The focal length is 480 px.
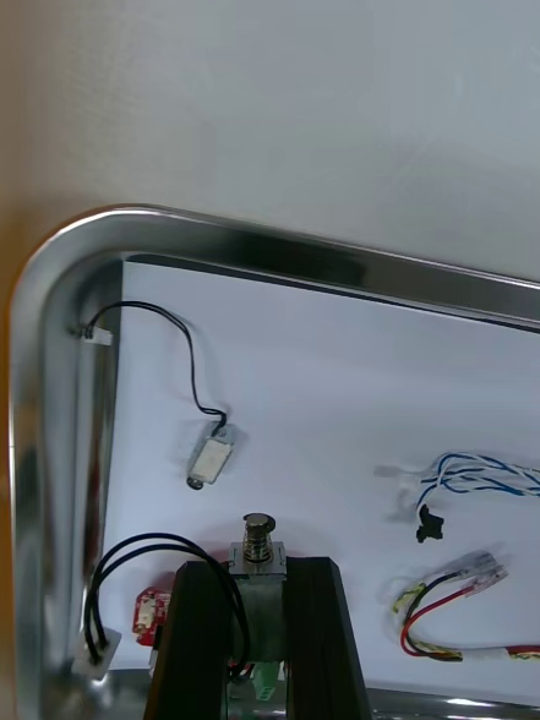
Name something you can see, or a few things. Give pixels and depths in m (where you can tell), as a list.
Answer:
- looped black cable (132,554)
- tray (56,336): 0.140 m

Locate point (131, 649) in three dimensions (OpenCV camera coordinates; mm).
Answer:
(-67, 141, 234)

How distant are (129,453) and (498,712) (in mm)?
254

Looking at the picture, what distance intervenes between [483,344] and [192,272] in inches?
4.18

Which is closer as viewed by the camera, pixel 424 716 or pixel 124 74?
pixel 124 74

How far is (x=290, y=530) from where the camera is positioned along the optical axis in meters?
0.21

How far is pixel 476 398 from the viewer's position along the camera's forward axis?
0.18m

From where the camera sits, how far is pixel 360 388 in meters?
0.18

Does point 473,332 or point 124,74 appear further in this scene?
point 473,332

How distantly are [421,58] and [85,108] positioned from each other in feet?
0.33

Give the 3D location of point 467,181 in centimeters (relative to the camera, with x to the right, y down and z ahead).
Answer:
(6.3, -5.7, 15.2)

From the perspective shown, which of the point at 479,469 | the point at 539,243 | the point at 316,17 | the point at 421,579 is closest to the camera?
the point at 316,17

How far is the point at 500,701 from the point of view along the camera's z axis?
0.27 m

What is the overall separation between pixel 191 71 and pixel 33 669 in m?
0.23

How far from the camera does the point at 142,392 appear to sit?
0.572 feet

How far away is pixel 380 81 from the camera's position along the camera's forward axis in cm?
13.8

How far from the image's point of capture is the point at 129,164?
14.4cm

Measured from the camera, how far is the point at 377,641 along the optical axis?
0.24m
